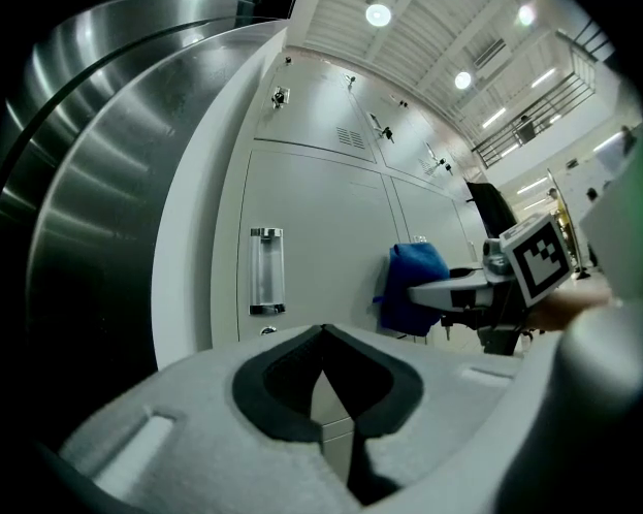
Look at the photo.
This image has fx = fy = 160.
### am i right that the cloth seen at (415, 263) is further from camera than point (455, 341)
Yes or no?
No.

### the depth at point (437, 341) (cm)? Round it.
24

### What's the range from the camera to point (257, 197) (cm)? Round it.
20

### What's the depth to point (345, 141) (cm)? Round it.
30

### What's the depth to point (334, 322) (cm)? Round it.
19

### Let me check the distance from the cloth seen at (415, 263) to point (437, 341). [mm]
199

